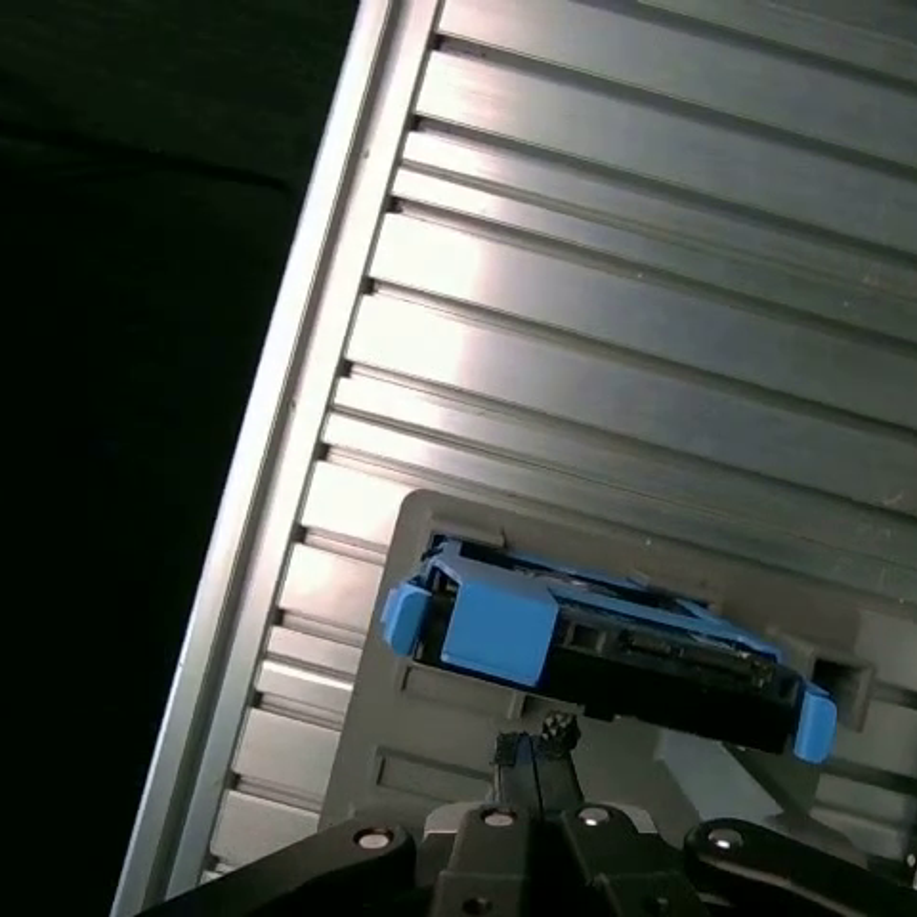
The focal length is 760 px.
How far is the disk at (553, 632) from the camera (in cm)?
18.9
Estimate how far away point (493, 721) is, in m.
0.337
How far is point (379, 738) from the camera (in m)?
0.338
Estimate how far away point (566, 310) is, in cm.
34.9
